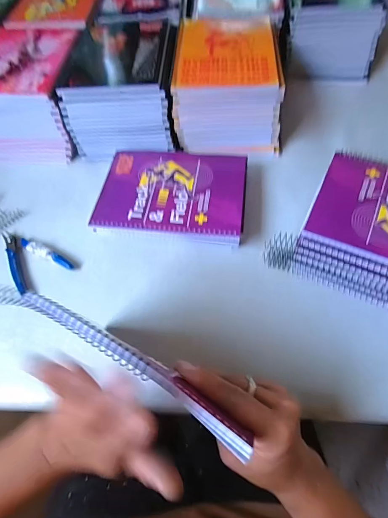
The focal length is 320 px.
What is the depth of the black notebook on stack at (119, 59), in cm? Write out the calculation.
Opposite edges: (56, 87), (168, 24)
Physical span ≈ 20.2 cm
Span in the image = √((168 − 56)² + (87 − 24)²) = 129 px
Distance from the camera = focal length × physical span / span in the image = 320 × 20.2 / 129 = 50.1 cm
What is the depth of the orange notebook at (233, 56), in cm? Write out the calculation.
Opposite edges: (174, 62), (278, 62)
Physical span ≈ 16.1 cm
Span in the image = 278 − 174 = 104 px
Distance from the camera = focal length × physical span / span in the image = 320 × 16.1 / 104 = 49.5 cm
